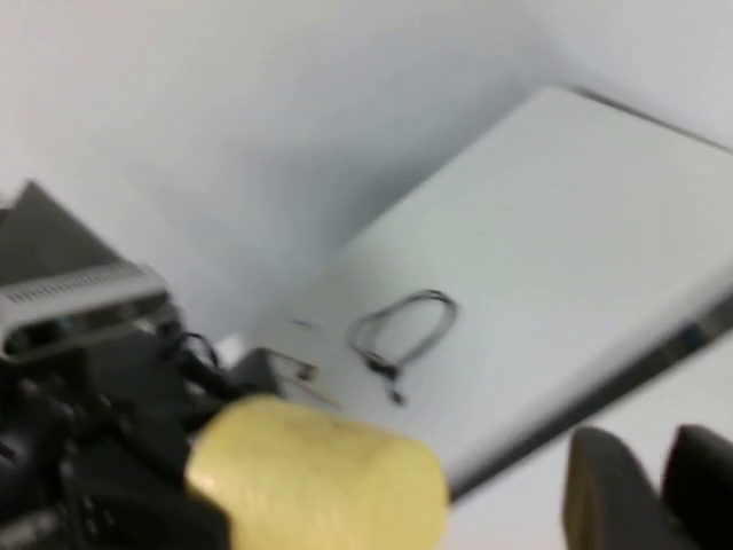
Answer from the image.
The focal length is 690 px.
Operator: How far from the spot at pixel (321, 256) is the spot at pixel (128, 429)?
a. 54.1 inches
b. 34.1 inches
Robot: b
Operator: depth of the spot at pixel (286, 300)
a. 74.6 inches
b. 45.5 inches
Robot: b
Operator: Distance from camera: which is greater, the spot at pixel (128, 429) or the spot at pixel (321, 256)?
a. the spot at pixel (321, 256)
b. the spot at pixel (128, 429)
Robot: a
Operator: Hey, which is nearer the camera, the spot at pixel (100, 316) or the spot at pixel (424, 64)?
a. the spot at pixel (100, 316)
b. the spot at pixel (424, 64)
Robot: a
